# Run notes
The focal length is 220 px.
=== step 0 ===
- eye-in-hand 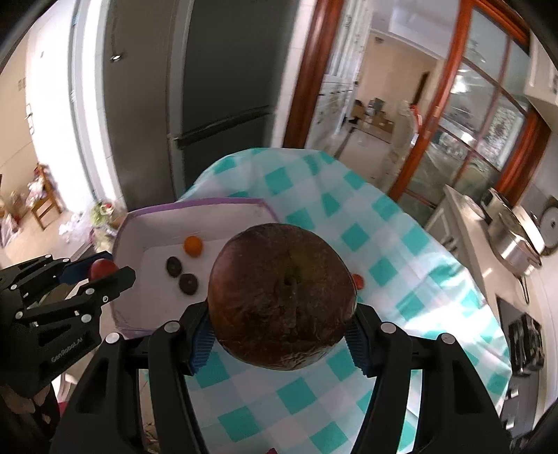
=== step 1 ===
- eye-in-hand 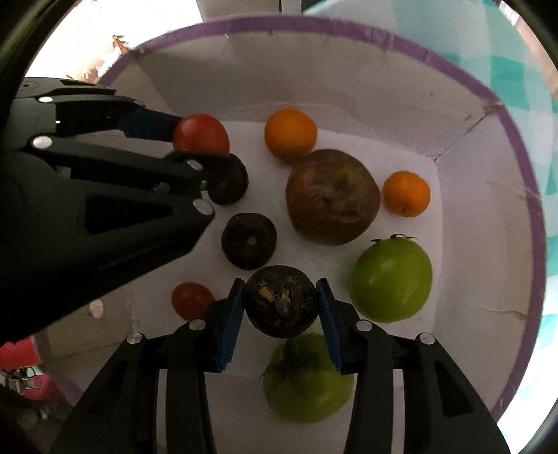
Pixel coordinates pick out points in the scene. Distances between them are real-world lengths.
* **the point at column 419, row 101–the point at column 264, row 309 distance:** 7.6 inches
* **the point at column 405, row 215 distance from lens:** 6.6 inches
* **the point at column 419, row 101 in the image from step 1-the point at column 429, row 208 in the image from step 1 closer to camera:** the point at column 419, row 101 in the image from step 1
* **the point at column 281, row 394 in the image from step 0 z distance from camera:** 11.7 inches
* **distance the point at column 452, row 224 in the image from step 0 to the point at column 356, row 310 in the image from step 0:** 42.6 inches
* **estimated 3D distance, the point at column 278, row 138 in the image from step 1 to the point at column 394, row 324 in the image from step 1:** 7.5 inches
